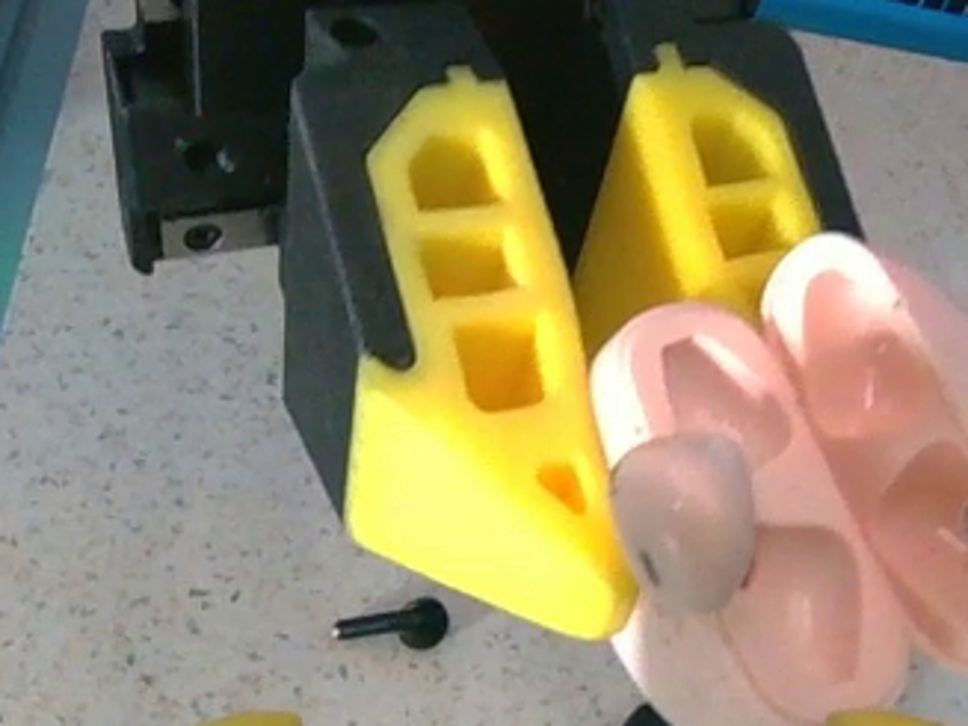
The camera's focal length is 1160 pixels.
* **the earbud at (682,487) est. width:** 1.2 centimetres
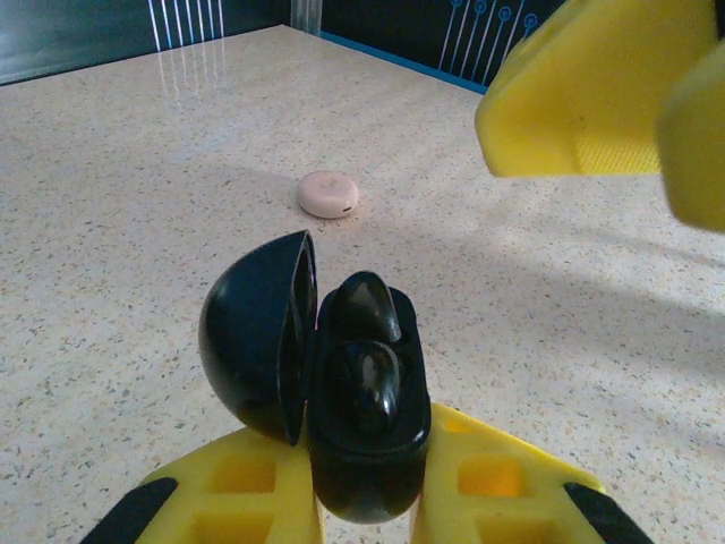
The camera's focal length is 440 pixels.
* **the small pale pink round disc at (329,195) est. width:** 4.8 centimetres
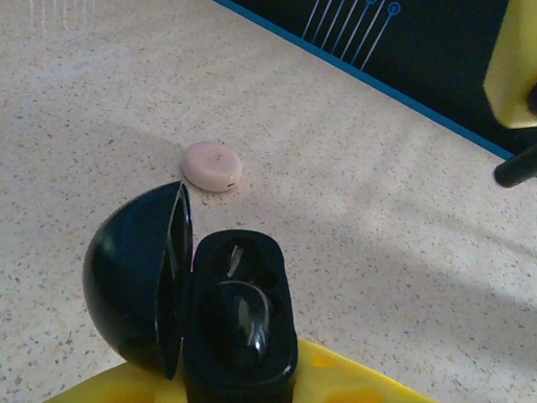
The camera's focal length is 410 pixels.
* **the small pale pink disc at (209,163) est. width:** 4.9 centimetres
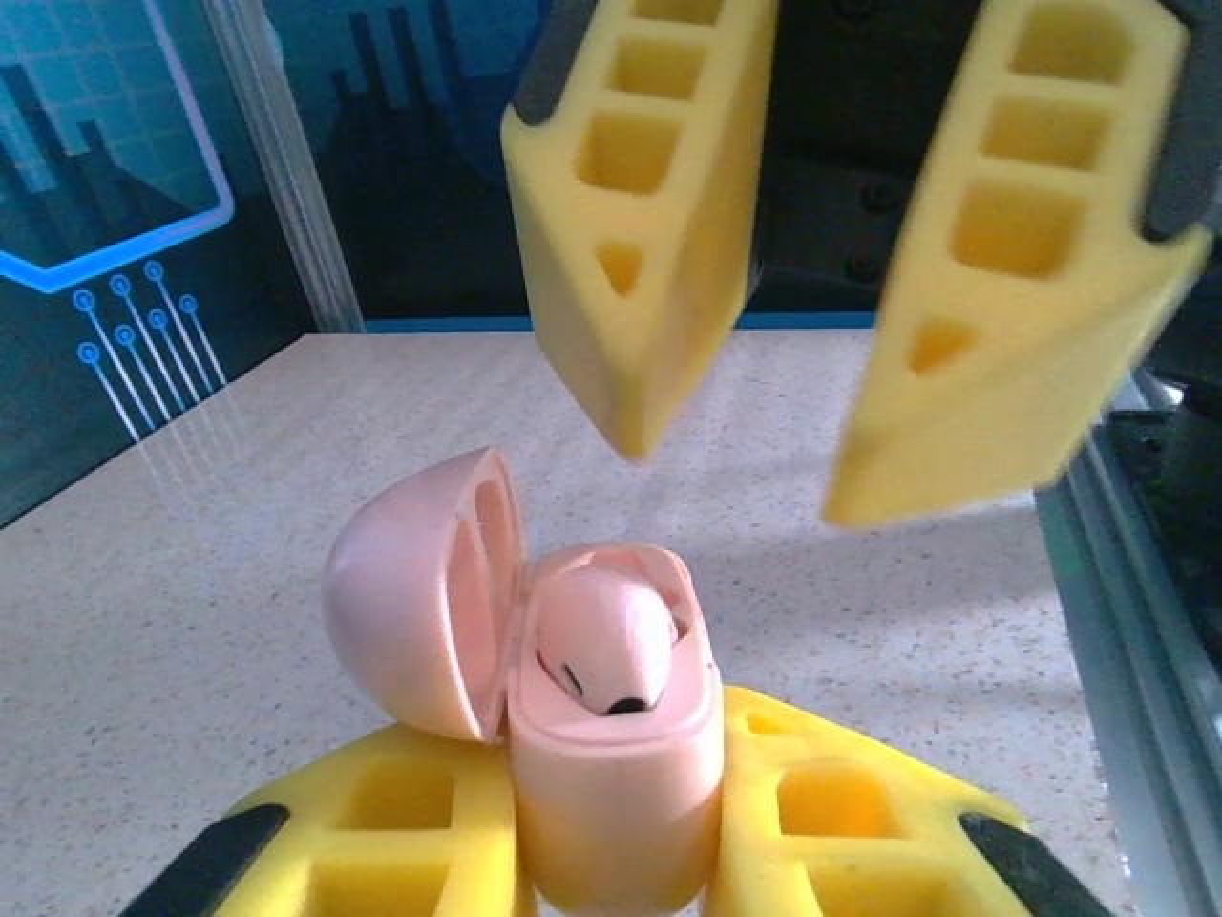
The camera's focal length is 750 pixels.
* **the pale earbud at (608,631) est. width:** 1.3 centimetres
